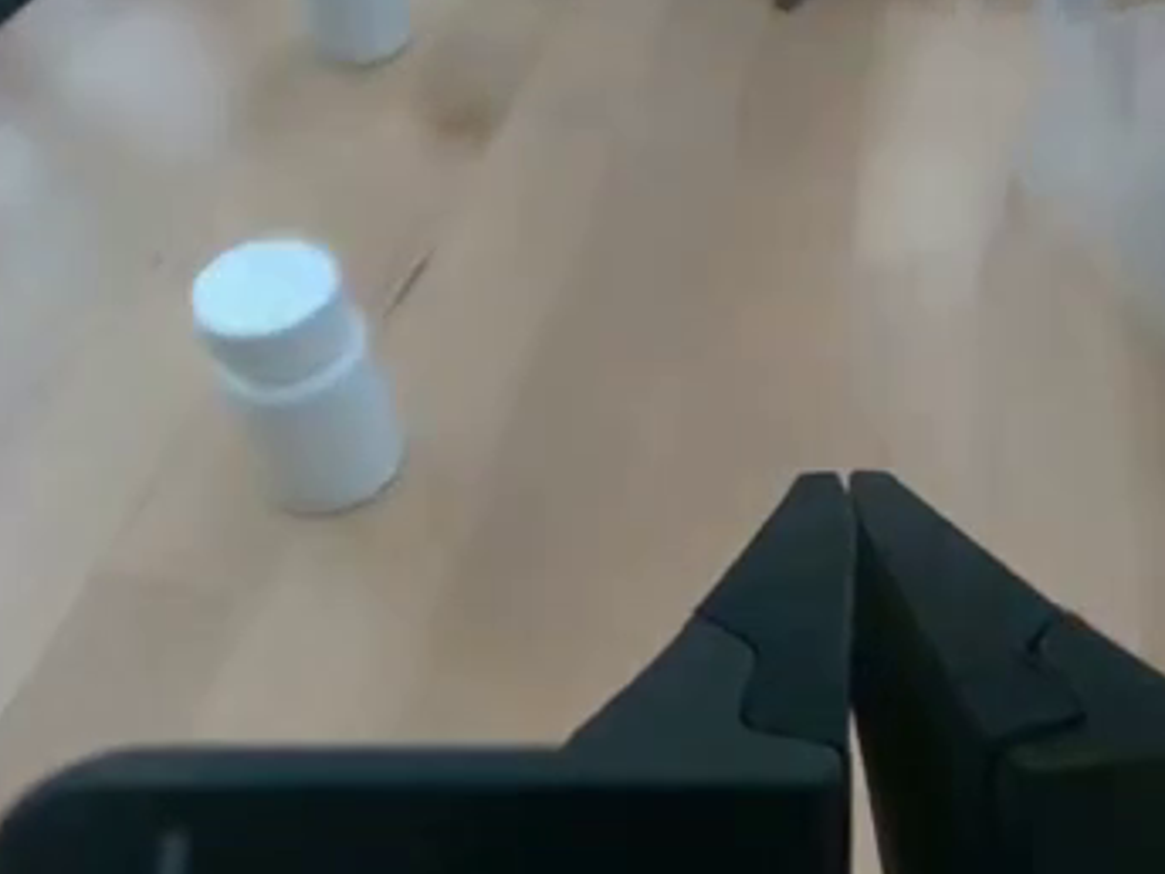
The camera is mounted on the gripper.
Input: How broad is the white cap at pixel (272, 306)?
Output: Around 3.4 cm.
